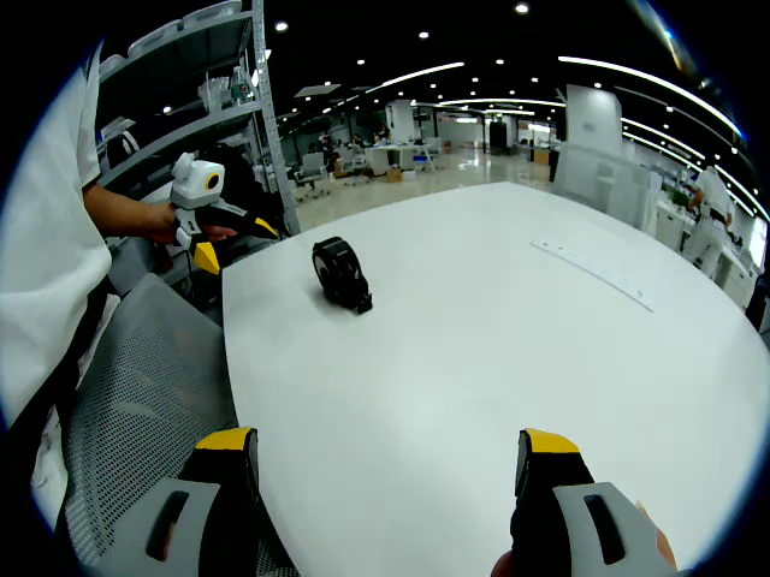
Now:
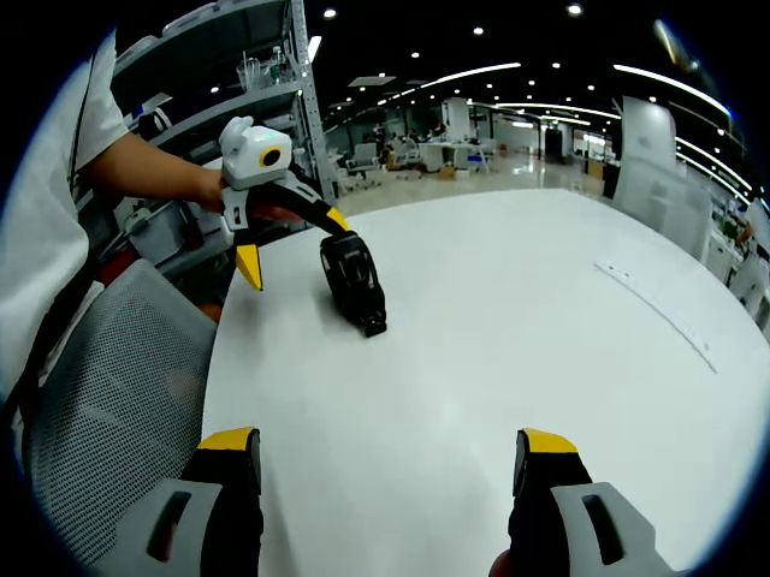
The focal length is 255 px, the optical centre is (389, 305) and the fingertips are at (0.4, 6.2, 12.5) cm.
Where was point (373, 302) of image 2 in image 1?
[360, 289]
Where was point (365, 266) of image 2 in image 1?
[352, 261]
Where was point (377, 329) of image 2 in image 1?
[364, 309]
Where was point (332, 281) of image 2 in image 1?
[324, 277]
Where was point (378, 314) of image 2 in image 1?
[365, 297]
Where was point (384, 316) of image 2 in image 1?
[370, 299]
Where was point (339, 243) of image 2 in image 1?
[330, 246]
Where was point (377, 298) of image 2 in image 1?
[362, 286]
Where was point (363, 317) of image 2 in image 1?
[353, 301]
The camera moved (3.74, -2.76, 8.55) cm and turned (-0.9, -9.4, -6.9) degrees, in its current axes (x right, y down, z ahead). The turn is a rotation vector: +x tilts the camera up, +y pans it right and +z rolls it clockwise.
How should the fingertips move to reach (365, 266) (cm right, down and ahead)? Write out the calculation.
In image 1: (352, 261)
Lens distortion: small
Corrected for the turn = (352, 261) rotated by (0.9, 9.4, 6.9) degrees = (400, 256)
Shift in x = 400 - 365 = 35 px
Pixels from centre = 400 - 389 = 11 px
Depth = (focal length * move right - pixels from centre * move ahead) / shift = (255 * 3.74 - 11 * 8.55) / 35 = (953.7 - 94.05) / 35 = 859.65 / 35 = 24.6 cm
Right of the camera = (x - centre x) * depth / focal length = (365 - 389) * 24.6 / 255 = -2.3 cm
Down from the camera = (y - centre y) * depth / focal length = (266 - 305) * 24.6 / 255 = -3.8 cm
From the fingertips = (right, down, depth) - fingertips = (-2.3, -3.8, 24.6) - (0.4, 6.2, 12.5) = (-2.7, -10.0, 12.1) cm
Would the fingertips close on that exact spot? no
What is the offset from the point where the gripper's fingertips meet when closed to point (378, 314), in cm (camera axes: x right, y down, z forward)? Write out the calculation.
In image 1: (365, 297)
Lens distortion: small
Corrected for the turn = (365, 297) rotated by (0.9, 9.4, 6.9) degrees = (408, 293)
Shift in x = 408 - 378 = 30 px
Pixels from centre = 408 - 389 = 19 px
Depth = (focal length * move right - pixels from centre * move ahead) / shift = (255 * 3.74 - 19 * 8.55) / 30 = (953.7 - 162.45) / 30 = 791.25 / 30 = 26.4 cm
Right of the camera = (x - centre x) * depth / focal length = (378 - 389) * 26.4 / 255 = -1.1 cm
Down from the camera = (y - centre y) * depth / focal length = (314 - 305) * 26.4 / 255 = 0.9 cm
From the fingertips = (right, down, depth) - fingertips = (-1.1, 0.9, 26.4) - (0.4, 6.2, 12.5) = (-1.5, -5.3, 13.9) cm
Would the fingertips close on that exact spot? no
